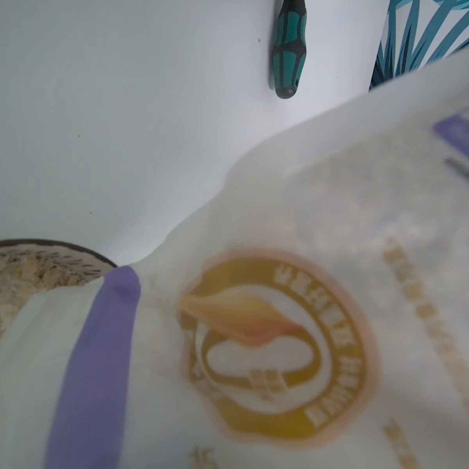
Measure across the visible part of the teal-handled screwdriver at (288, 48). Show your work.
Actual size ≈ 2.9 cm
Opposite edges: (274, 46), (306, 51)
Size in pixels = √((306 - 274)² + (51 - 46)²) = 32 px
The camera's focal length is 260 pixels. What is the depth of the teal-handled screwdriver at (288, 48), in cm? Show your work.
Distance from the camera = focal length × actual size / size in pixels = 260 × 2.9 / 32 = 23.6 cm
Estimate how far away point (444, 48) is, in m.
0.472
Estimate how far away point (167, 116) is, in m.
0.181
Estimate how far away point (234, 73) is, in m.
0.223
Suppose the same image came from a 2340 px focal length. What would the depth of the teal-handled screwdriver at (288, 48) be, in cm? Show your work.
Distance from the camera = focal length × actual size / size in pixels = 2340 × 2.9 / 32 = 212.1 cm
